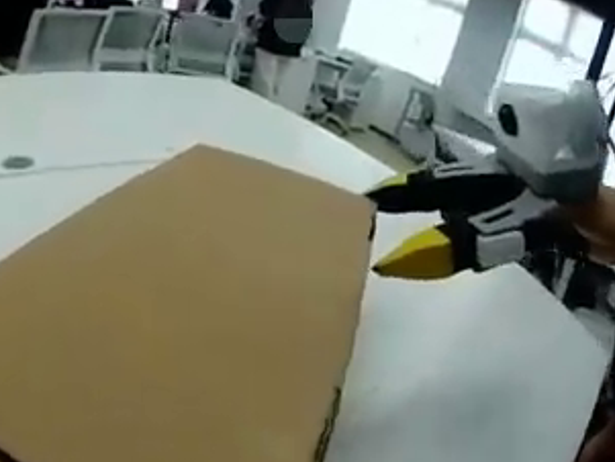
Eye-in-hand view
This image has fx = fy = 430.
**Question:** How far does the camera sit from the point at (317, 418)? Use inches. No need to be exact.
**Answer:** About 5 inches.

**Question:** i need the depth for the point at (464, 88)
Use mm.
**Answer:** About 4723 millimeters.

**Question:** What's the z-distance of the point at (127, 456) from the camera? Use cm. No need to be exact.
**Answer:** About 10 centimeters.

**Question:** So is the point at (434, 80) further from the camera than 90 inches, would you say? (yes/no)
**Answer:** Yes.

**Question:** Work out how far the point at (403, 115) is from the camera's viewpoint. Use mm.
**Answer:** About 5056 millimeters.

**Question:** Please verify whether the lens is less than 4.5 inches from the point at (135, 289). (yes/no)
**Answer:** No.

